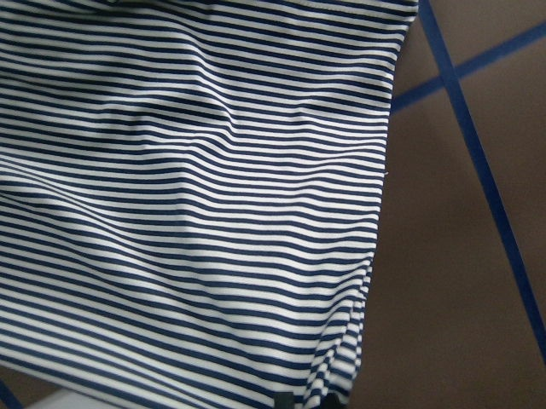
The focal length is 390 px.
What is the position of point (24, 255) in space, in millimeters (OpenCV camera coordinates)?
(-155, 32, 244)

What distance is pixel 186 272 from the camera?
0.780 feet

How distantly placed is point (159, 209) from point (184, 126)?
0.06 metres

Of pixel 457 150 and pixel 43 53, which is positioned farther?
pixel 457 150

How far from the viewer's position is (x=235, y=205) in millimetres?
257

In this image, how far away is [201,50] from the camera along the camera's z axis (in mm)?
267

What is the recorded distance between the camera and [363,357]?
0.31 meters

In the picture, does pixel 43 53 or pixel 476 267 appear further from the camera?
pixel 476 267

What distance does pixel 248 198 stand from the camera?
0.26 metres

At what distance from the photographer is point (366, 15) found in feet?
0.89

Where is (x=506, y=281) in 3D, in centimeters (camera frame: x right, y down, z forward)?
(18.2, 6.2, 30.9)

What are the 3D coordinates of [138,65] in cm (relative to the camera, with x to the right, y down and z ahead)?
(-8.9, -9.1, 26.0)

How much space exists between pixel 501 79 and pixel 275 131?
16.6 cm

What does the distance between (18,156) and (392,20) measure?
0.27 m

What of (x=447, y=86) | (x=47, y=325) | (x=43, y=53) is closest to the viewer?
(x=47, y=325)

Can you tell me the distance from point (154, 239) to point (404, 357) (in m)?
0.21

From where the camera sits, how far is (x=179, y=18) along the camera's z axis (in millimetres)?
262

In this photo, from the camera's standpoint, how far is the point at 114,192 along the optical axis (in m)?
0.25

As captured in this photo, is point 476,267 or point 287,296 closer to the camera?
point 287,296

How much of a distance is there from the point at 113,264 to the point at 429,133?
0.23 meters

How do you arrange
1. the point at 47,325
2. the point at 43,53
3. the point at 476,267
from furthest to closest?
the point at 476,267 → the point at 43,53 → the point at 47,325

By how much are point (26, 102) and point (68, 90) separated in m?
0.03

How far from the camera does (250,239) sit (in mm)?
248
